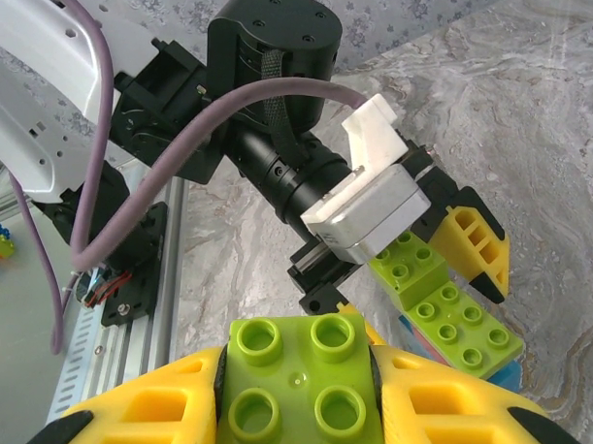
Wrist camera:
range to the yellow-green studded plastic brick at (295, 381) ... 7.7 centimeters.
range to point (182, 201) ... 57.2 centimeters.
range to point (510, 386) ... 19.2 centimeters.
range to point (347, 369) ... 7.8 centimeters.
range to point (501, 71) ... 49.1 centimeters.
range to point (313, 195) ... 23.0 centimeters.
